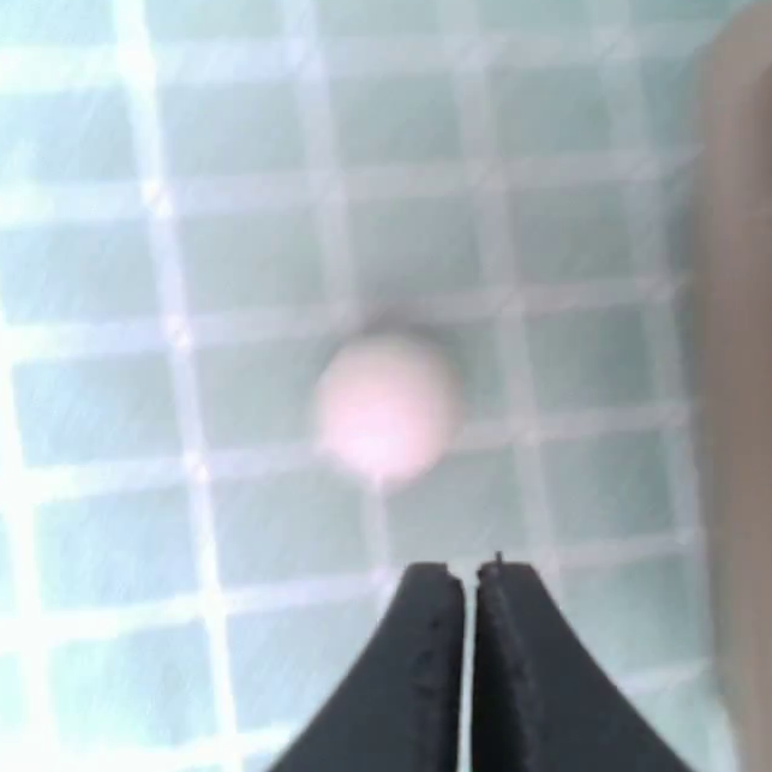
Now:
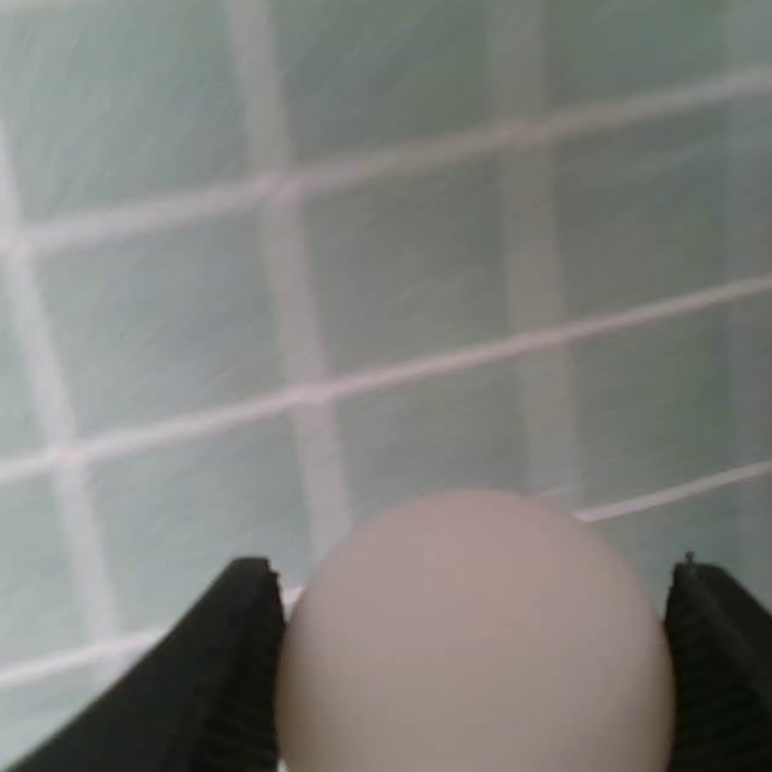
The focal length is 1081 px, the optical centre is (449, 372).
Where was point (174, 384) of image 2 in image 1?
[258, 302]
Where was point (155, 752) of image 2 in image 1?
on the gripper
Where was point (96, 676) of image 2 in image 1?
[170, 512]
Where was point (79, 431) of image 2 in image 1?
[187, 326]
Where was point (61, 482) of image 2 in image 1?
[169, 360]
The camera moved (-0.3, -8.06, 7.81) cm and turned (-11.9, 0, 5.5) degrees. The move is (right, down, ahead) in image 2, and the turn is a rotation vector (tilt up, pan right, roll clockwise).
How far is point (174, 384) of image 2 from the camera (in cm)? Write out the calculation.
Same point in image 1: (258, 302)
Lens distortion: small
Corrected for the turn = (258, 302) rotated by (11.9, 0, -5.5) degrees = (234, 90)
Parallax in y = 90 − 384 = -294 px
Pixels from centre = 90 − 372 = -282 px
Depth = (focal length × move down − pixels from centre × move ahead) / parallax = (1081 × (-8.06) − (-282) × 7.81) / (-294) = (-8712.86 − (-2202.42)) / (-294) = -6510.44 / (-294) = 22.1 cm
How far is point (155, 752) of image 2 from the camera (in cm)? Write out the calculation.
Same point in image 1: it moves with the camera, so can't triangulate
Depth by eye ≈ 7.8 cm
